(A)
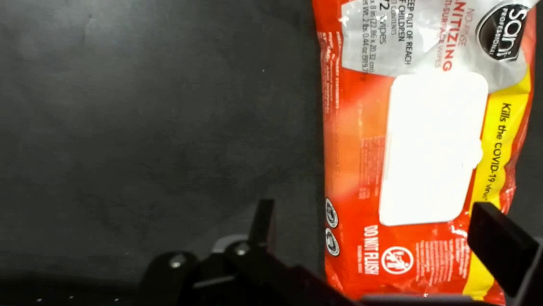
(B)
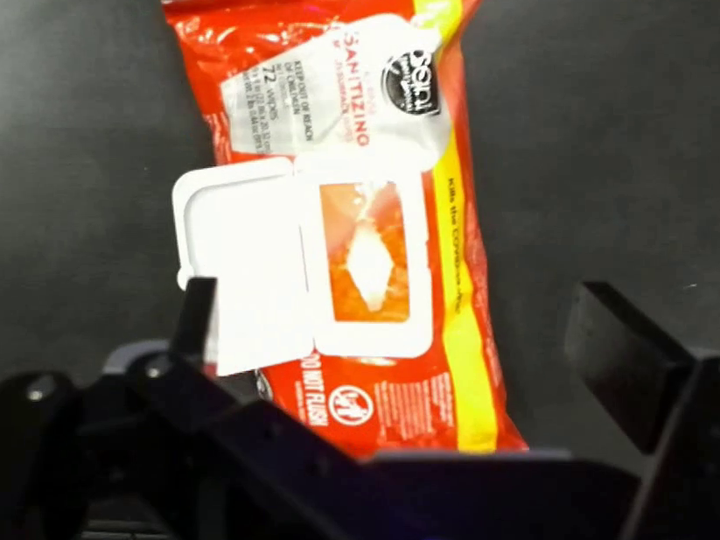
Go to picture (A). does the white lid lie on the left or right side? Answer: right
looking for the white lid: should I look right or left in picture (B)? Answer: left
